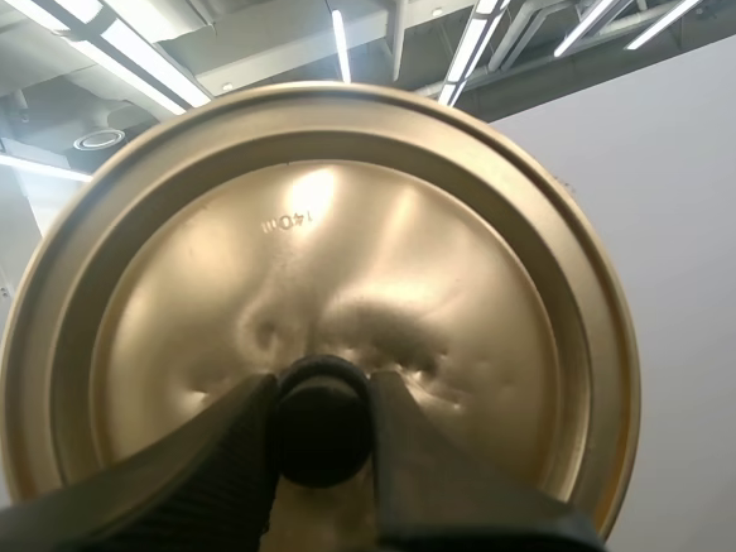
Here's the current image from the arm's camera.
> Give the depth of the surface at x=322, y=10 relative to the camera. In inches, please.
117.3 inches from the camera.
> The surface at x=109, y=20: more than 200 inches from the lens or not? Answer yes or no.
No.
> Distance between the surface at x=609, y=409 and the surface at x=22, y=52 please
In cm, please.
Roughly 275.8 centimeters in a straight line.
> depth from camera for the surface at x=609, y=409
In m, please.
Depth: 0.143 meters.
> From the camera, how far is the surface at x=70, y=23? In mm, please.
Maybe 1805 millimeters.
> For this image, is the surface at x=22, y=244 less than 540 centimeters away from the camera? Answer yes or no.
Yes.
